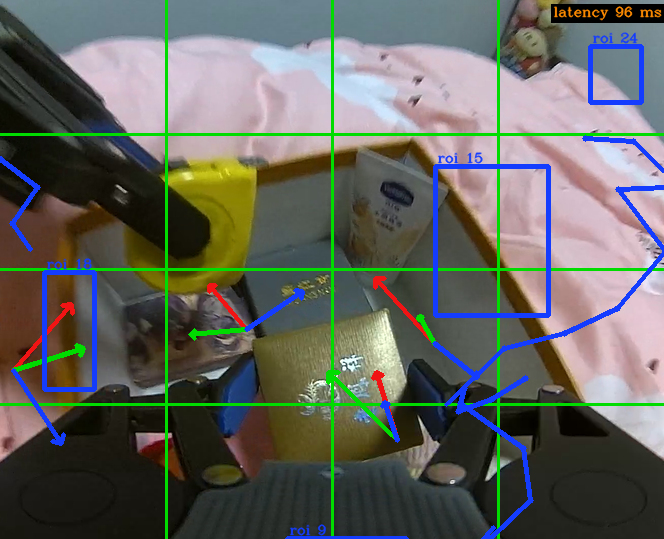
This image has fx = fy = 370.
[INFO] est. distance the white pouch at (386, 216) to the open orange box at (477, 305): 0.077 m
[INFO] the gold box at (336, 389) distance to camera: 0.119 m
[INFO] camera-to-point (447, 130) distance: 0.352 m
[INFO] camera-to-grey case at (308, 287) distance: 0.247 m
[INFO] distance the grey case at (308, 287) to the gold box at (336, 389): 0.132 m
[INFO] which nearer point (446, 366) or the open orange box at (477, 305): The open orange box at (477, 305)
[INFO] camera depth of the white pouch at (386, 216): 0.231 m
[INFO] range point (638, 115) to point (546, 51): 0.947 m
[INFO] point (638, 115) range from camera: 0.656 m
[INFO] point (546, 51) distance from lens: 1.333 m
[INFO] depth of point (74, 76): 0.105 m
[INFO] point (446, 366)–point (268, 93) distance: 0.245 m
